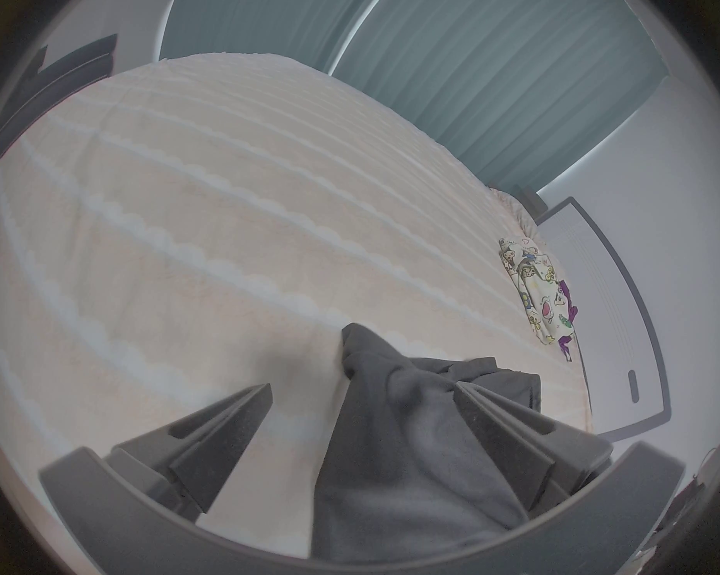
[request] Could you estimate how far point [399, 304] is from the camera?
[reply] Approx. 188 mm.
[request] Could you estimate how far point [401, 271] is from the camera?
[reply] Approx. 212 mm.
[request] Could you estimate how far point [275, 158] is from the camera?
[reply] Approx. 198 mm.
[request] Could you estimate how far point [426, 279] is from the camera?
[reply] Approx. 230 mm.
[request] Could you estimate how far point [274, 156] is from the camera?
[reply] Approx. 197 mm.
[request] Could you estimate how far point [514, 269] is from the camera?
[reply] Approx. 441 mm.
